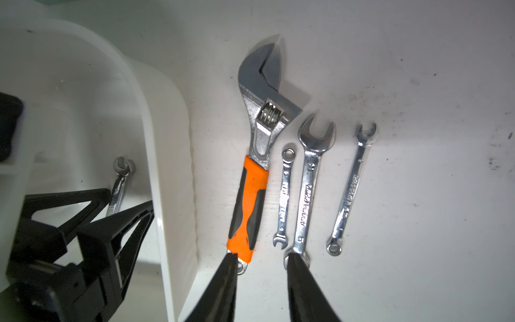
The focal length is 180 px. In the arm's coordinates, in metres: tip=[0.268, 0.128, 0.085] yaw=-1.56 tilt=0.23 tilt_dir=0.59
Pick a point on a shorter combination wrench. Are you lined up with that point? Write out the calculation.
Shorter combination wrench: pixel (124, 167)
Going straight down, the gripper lands at: (269, 194)
Offset right in the picture ≈ -0.146 m
Offset up in the picture ≈ 0.021 m
Picture right, in the arm's axes = (cos(yaw), sin(yaw)) = (cos(-1.56), sin(-1.56)) = (0.011, -1.000)
Picture up, in the arm's axes = (-sin(yaw), cos(yaw)) = (1.000, 0.011)
Move = offset right * picture right + offset up * picture up = -0.146 * (0.011, -1.000) + 0.021 * (1.000, 0.011) = (0.019, 0.146) m
New position = tip + move = (0.268, 0.128) + (0.019, 0.146) = (0.287, 0.274) m
Length of the move = sqrt(0.019^2 + 0.146^2) = 0.147 m
Lined up (within 0.02 m)? 0.147 >= 0.02, so no
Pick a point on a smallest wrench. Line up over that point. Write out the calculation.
Smallest wrench: pixel (288, 153)
Going straight down, the gripper lands at: (269, 194)
Offset right in the picture ≈ 0.015 m
Offset up in the picture ≈ 0.038 m
Picture right, in the arm's axes = (cos(yaw), sin(yaw)) = (cos(-1.56), sin(-1.56)) = (0.011, -1.000)
Picture up, in the arm's axes = (-sin(yaw), cos(yaw)) = (1.000, 0.011)
Move = offset right * picture right + offset up * picture up = 0.015 * (0.011, -1.000) + 0.038 * (1.000, 0.011) = (0.038, -0.015) m
New position = tip + move = (0.268, 0.128) + (0.038, -0.015) = (0.306, 0.113) m
Length of the move = sqrt(0.038^2 + (-0.015)^2) = 0.041 m
Lined up to begin with (within 0.02 m)? 0.041 >= 0.02, so no
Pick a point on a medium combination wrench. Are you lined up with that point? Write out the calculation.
Medium combination wrench: pixel (365, 136)
Going straight down, the gripper lands at: (269, 194)
Offset right in the picture ≈ 0.077 m
Offset up in the picture ≈ 0.052 m
Picture right, in the arm's axes = (cos(yaw), sin(yaw)) = (cos(-1.56), sin(-1.56)) = (0.011, -1.000)
Picture up, in the arm's axes = (-sin(yaw), cos(yaw)) = (1.000, 0.011)
Move = offset right * picture right + offset up * picture up = 0.077 * (0.011, -1.000) + 0.052 * (1.000, 0.011) = (0.053, -0.076) m
New position = tip + move = (0.268, 0.128) + (0.053, -0.076) = (0.321, 0.052) m
Length of the move = sqrt(0.053^2 + (-0.076)^2) = 0.093 m
Lined up (within 0.02 m)? 0.093 >= 0.02, so no
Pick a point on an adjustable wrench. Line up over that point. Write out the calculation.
Adjustable wrench: pixel (272, 111)
Going straight down, the gripper lands at: (269, 194)
Offset right in the picture ≈ 0.002 m
Offset up in the picture ≈ 0.071 m
Picture right, in the arm's axes = (cos(yaw), sin(yaw)) = (cos(-1.56), sin(-1.56)) = (0.011, -1.000)
Picture up, in the arm's axes = (-sin(yaw), cos(yaw)) = (1.000, 0.011)
Move = offset right * picture right + offset up * picture up = 0.002 * (0.011, -1.000) + 0.071 * (1.000, 0.011) = (0.071, -0.001) m
New position = tip + move = (0.268, 0.128) + (0.071, -0.001) = (0.339, 0.127) m
Length of the move = sqrt(0.071^2 + (-0.001)^2) = 0.071 m
Lined up to begin with (within 0.02 m)? 0.071 >= 0.02, so no
